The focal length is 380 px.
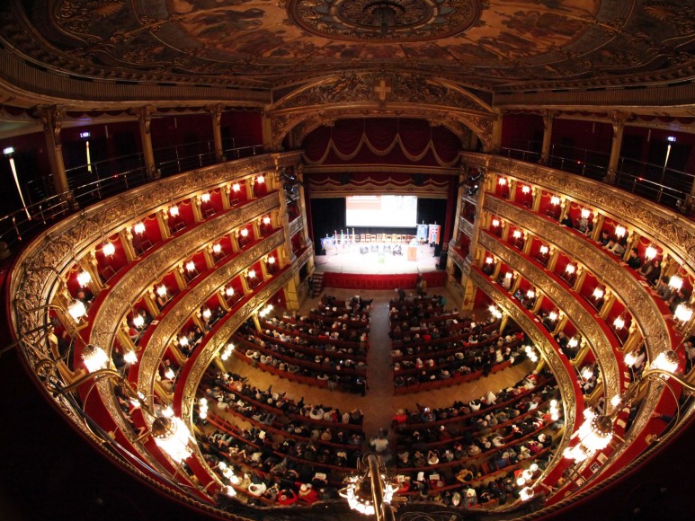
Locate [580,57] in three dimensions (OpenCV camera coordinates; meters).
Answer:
(4.99, -4.32, 7.81)

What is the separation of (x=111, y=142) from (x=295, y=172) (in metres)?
8.73

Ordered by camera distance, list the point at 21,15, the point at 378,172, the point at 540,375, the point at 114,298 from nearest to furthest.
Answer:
the point at 21,15 < the point at 114,298 < the point at 540,375 < the point at 378,172

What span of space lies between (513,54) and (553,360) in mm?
9673

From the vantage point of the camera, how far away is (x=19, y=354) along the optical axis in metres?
3.97

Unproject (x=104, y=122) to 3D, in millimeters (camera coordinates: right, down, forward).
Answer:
(-6973, -3988, 11648)

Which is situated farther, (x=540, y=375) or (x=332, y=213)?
(x=332, y=213)

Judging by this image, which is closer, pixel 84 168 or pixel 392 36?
pixel 392 36

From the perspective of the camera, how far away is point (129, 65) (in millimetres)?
8517

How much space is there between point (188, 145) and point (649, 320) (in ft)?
50.1

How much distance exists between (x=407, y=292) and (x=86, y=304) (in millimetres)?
14688

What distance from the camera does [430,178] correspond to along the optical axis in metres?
20.1

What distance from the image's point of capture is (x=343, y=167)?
20.3 metres

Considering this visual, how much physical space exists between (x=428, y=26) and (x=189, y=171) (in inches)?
339

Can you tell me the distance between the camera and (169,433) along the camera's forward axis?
5.85 m

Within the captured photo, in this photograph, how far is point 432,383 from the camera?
44.4 feet

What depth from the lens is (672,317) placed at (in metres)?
7.86

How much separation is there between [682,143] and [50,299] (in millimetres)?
15098

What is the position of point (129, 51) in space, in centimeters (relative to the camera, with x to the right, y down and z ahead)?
(-416, -403, 775)

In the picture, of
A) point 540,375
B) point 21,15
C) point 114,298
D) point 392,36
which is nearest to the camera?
point 21,15

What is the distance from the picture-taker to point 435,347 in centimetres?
1535

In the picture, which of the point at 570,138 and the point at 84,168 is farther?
the point at 570,138

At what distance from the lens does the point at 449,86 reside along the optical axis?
597 inches
